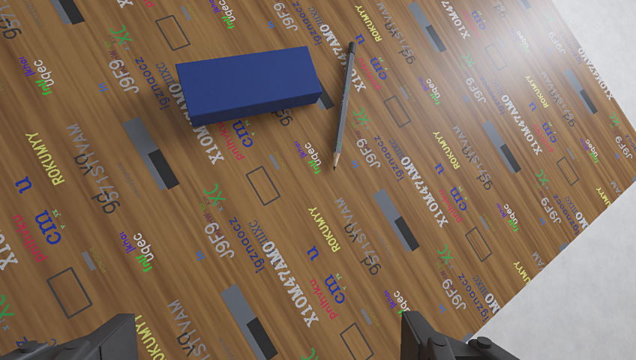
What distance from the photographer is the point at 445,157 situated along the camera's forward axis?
352mm

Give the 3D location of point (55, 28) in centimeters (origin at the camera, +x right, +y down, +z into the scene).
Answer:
(-22.5, -12.9, 27.4)

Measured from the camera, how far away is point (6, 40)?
262mm

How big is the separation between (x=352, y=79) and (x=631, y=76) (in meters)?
1.80

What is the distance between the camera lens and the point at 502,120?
38.4cm

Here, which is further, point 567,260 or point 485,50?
point 567,260

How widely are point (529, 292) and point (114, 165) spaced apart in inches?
49.79

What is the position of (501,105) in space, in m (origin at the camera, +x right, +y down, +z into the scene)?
(0.222, -0.090, 0.388)

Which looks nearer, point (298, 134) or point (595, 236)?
point (298, 134)

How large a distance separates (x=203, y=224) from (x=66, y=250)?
10.0 centimetres

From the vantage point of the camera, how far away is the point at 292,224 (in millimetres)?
294

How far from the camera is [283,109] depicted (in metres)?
0.31

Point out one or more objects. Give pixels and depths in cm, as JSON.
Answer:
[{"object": "block", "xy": [247, 85], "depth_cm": 28.1}, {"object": "pencil", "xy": [343, 103], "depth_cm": 32.4}]

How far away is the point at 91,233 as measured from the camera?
0.25 metres

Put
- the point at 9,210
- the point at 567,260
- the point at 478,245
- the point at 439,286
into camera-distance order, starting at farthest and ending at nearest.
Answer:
the point at 567,260
the point at 478,245
the point at 439,286
the point at 9,210

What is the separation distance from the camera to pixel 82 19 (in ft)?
0.92

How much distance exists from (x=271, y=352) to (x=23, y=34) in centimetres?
33.7

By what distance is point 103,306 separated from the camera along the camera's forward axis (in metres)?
0.24
